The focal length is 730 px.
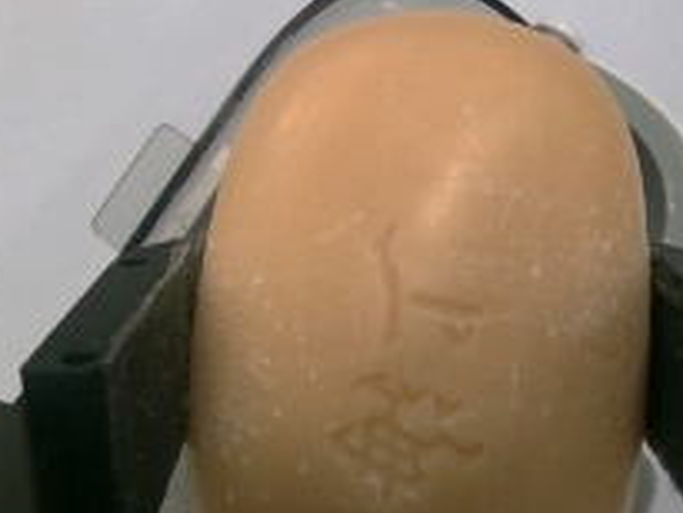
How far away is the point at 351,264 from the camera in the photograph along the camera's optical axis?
7.9 cm

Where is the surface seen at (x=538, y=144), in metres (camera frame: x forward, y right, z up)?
(0.083, 0.022, 0.013)

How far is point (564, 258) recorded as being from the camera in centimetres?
8.1

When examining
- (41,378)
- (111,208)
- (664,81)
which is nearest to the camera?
(41,378)

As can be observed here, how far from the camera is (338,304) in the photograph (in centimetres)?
7.9

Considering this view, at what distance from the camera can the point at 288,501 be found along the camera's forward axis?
7.9 centimetres

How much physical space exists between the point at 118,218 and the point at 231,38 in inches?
4.04

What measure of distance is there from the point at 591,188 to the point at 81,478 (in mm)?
65

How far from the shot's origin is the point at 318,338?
3.10 inches

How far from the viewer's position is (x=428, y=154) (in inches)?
3.20

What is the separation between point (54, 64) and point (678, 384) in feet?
0.538

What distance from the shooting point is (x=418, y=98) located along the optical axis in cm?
8.5

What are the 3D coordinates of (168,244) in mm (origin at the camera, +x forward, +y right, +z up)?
(98, -23, 1)

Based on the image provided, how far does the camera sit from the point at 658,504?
16.1 cm

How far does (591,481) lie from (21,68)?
0.169m

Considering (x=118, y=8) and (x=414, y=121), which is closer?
(x=414, y=121)

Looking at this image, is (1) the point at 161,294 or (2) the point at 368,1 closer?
(1) the point at 161,294
